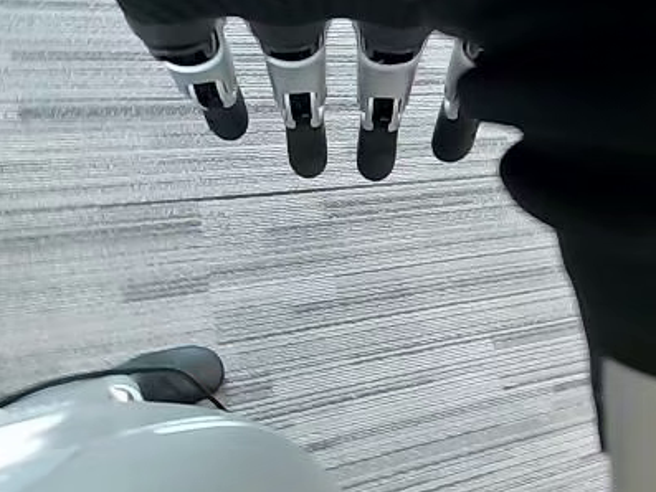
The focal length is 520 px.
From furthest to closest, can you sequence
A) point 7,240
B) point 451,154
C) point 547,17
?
point 7,240 → point 451,154 → point 547,17

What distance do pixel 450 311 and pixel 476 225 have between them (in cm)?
11.1

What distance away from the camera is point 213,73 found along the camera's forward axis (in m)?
0.14

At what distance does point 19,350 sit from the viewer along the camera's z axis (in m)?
0.51

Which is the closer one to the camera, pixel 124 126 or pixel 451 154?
pixel 451 154

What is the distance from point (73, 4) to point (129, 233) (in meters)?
0.24

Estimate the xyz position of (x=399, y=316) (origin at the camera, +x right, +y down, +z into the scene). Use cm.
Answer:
(8.2, 8.2, 59.1)

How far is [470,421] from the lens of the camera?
608 mm

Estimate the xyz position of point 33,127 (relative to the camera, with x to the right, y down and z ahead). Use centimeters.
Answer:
(-29.1, -11.7, 52.6)

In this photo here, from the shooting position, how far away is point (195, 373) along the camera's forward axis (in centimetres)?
52.5

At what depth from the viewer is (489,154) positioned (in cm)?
64.3

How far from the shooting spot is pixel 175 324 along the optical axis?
538 mm

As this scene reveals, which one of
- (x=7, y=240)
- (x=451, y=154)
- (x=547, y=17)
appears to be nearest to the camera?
(x=547, y=17)

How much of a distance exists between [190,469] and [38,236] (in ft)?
1.28

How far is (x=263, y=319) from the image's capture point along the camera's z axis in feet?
1.82

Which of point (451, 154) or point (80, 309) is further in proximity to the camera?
point (80, 309)

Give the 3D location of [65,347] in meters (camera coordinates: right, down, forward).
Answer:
(-0.254, 0.099, 0.515)

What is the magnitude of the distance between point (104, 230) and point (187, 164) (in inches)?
4.14

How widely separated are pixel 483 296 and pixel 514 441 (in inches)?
7.10

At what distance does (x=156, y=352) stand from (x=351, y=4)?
1.655ft

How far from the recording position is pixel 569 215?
0.199 ft

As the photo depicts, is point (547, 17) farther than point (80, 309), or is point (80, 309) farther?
point (80, 309)

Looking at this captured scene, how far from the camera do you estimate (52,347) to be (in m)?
0.51
